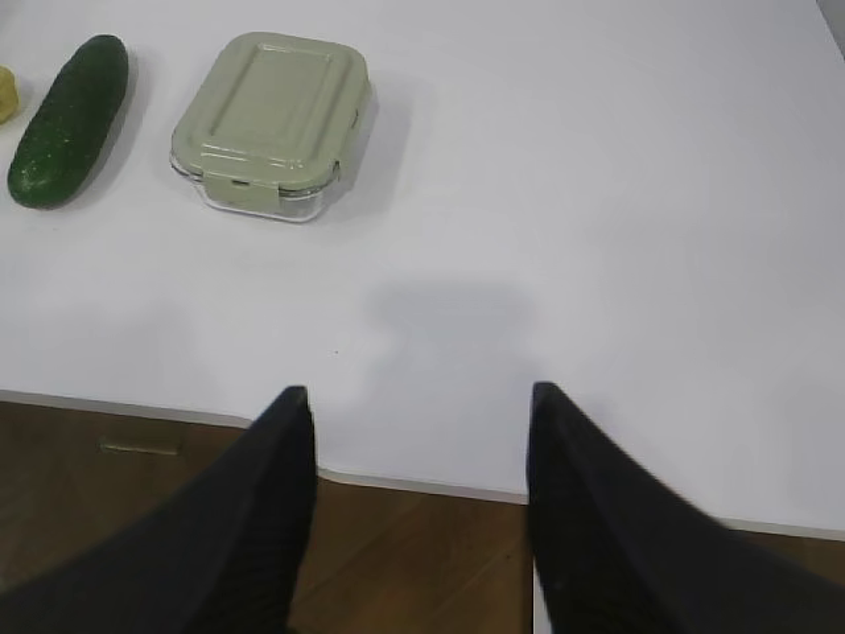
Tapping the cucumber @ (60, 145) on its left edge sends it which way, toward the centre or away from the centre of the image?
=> toward the centre
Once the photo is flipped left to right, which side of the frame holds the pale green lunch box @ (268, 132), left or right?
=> right
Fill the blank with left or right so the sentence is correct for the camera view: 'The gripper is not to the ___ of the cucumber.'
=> left
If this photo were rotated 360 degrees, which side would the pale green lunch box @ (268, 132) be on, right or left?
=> left
